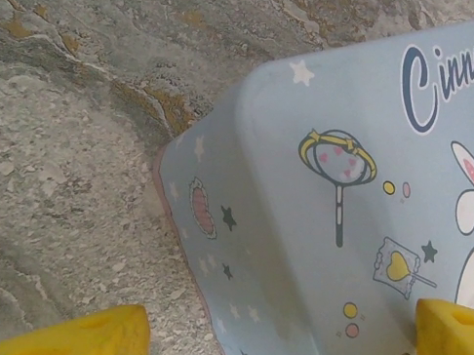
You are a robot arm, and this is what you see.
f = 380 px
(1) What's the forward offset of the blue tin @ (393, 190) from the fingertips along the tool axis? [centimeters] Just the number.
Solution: 1.4
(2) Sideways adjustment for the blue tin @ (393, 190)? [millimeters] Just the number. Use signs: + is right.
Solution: 28
